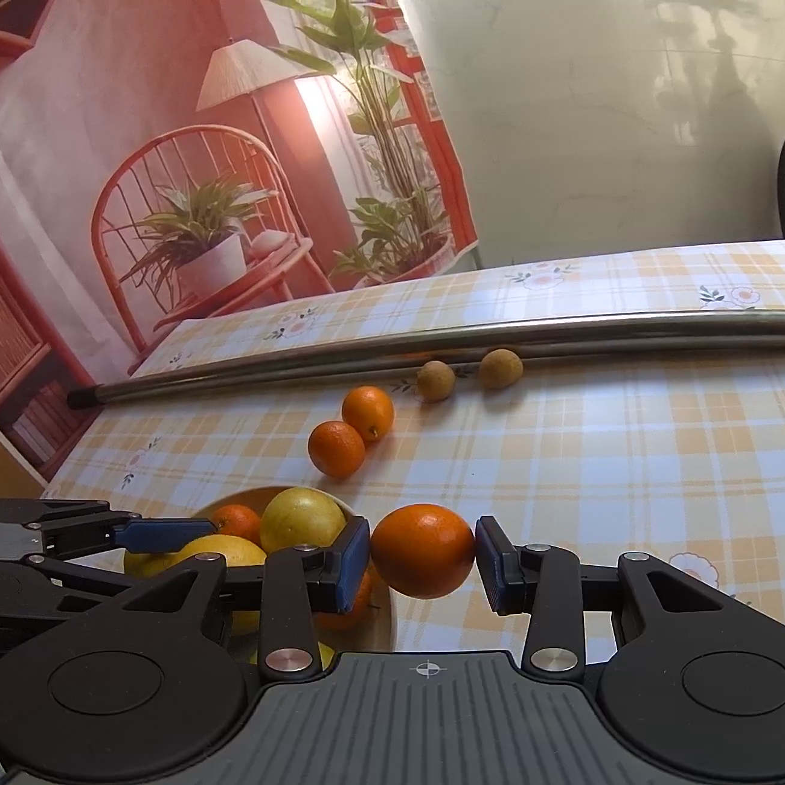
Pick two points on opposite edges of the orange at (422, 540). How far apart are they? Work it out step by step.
Actual size ~ 2.9 cm
Edge pixels: (422, 503), (422, 599)
Size in the image = 599 - 503 = 96 px
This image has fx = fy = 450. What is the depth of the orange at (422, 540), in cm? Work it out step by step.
Depth = focal length * actual size / size in the image = 450 * 2.9 / 96 = 13.6 cm
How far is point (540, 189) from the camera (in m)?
1.191
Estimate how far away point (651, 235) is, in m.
1.198
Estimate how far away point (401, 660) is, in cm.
5.9
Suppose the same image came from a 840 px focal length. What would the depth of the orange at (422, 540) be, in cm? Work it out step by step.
Depth = focal length * actual size / size in the image = 840 * 2.9 / 96 = 25.4 cm
